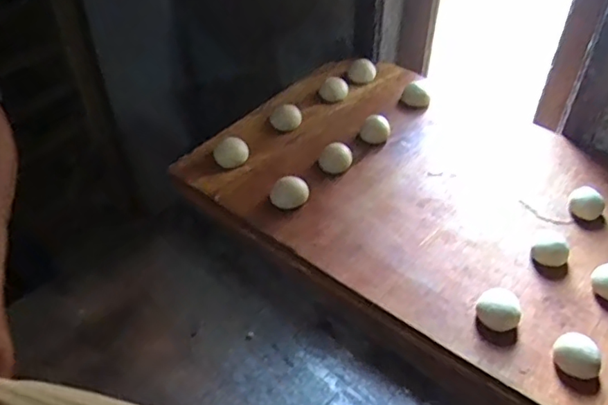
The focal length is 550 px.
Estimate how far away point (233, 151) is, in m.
0.718
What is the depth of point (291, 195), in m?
0.669
